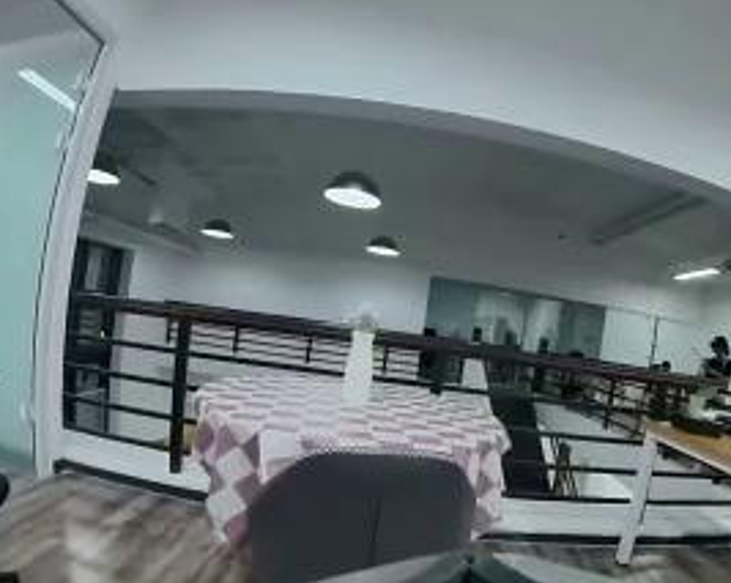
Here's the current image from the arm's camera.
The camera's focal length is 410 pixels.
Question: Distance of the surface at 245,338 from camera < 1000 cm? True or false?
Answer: True

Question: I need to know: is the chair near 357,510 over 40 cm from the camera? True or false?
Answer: True

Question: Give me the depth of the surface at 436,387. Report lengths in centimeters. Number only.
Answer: 200.0

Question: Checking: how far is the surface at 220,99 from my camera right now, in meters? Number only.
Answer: 2.308

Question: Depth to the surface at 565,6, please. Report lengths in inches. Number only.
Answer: 79.4

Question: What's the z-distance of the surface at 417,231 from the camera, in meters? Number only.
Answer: 6.695

